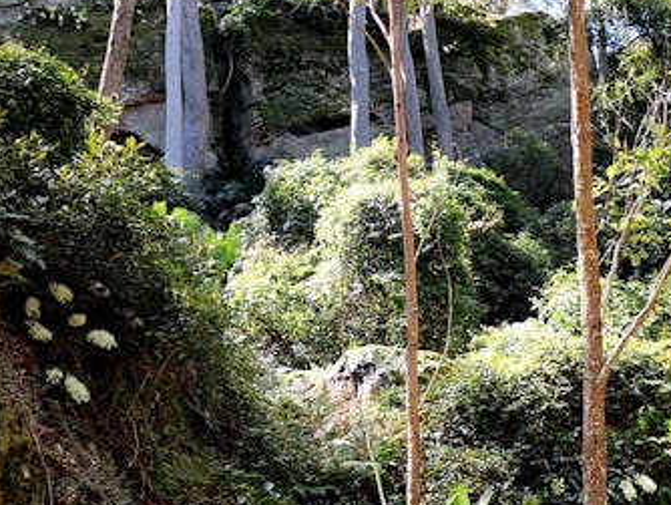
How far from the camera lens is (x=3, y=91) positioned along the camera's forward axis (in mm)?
5610

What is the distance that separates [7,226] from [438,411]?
8.33 ft

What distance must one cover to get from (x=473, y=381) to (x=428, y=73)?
1312cm

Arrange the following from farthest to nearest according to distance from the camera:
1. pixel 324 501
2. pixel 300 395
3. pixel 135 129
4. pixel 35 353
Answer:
pixel 135 129 > pixel 300 395 > pixel 324 501 > pixel 35 353

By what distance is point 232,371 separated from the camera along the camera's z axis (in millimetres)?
5246

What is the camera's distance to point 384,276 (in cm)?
871

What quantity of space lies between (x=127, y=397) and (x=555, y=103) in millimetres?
15711

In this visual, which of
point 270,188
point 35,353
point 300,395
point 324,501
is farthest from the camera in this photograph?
point 270,188

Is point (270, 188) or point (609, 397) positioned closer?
point (609, 397)

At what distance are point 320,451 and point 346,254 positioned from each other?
382 cm

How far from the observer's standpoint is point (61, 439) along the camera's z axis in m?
4.09

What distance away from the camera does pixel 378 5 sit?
59.7ft

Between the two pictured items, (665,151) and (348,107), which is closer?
(665,151)

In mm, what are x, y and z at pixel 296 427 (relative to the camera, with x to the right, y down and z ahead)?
(-195, 915, 5545)

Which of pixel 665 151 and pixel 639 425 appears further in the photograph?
pixel 639 425

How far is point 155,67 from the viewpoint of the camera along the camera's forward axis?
17177 mm

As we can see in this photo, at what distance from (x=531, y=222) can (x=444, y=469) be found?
9772 millimetres

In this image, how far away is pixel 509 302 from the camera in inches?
455

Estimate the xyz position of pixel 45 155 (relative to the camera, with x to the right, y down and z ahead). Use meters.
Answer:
(-1.33, -0.45, 4.93)

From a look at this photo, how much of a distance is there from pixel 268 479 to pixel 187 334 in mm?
800

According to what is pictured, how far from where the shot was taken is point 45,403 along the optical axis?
4.16 m

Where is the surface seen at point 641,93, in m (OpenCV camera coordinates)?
(1.24, -0.64, 4.04)

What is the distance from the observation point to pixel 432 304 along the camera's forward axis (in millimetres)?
9048
